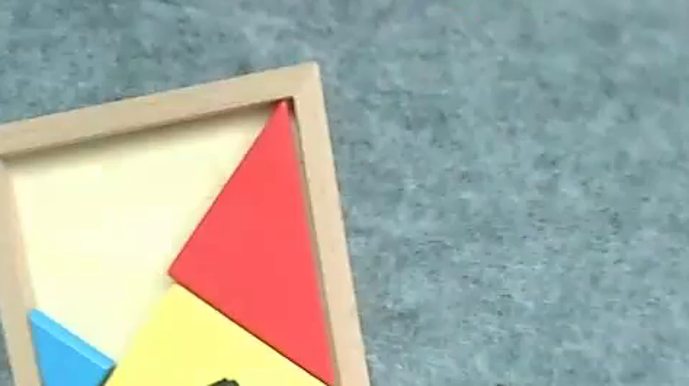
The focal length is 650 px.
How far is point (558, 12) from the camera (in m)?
0.214
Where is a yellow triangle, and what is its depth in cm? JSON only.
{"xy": [194, 364], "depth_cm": 22.4}
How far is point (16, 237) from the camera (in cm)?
22.6
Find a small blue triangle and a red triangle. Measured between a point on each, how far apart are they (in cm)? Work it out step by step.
Small blue triangle: at (64, 364), depth ~ 22.6 cm
Red triangle: at (258, 254), depth ~ 21.8 cm
Gap across the image ~ 7.7 cm
Depth gap = 22.6 - 21.8 = 0.8 cm
Distance = sqrt(gap across the image**2 + depth gap**2) = sqrt(7.7**2 + 0.8**2) = 7.7 cm
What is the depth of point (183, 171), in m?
0.224
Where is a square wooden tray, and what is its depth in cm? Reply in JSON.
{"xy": [156, 108], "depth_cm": 21.7}
